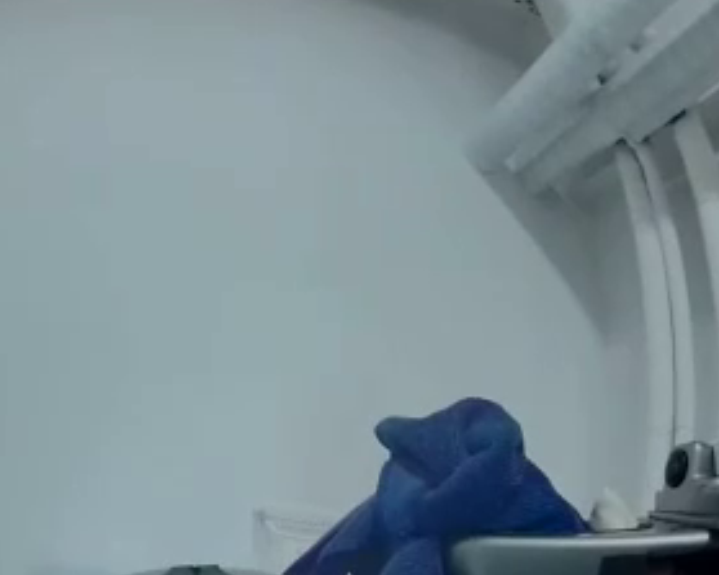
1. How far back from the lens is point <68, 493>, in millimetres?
543
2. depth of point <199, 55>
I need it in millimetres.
1039
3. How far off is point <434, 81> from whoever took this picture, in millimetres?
1342
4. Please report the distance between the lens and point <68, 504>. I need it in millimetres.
535
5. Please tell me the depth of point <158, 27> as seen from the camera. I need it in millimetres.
1034
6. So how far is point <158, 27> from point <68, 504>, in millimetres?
1366
